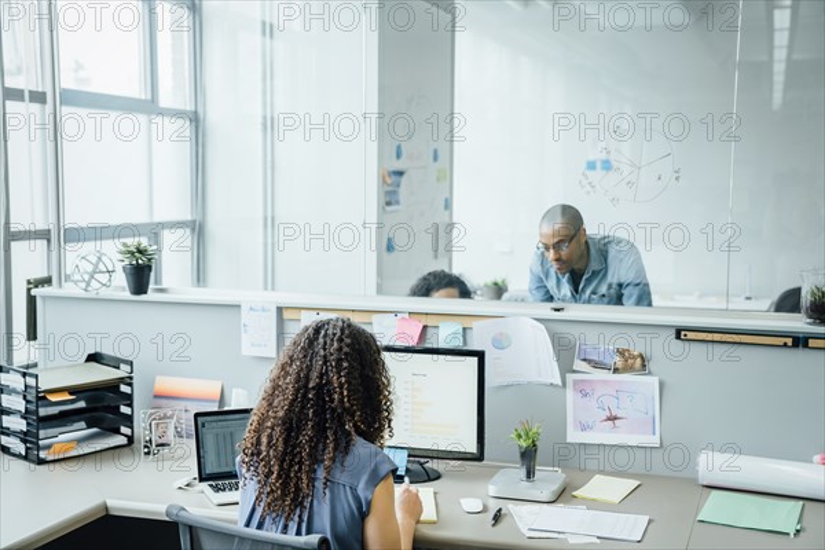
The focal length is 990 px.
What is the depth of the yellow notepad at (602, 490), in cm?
231.2
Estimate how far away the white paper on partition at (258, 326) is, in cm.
269.9
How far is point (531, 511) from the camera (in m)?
2.086
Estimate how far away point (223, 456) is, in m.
2.377
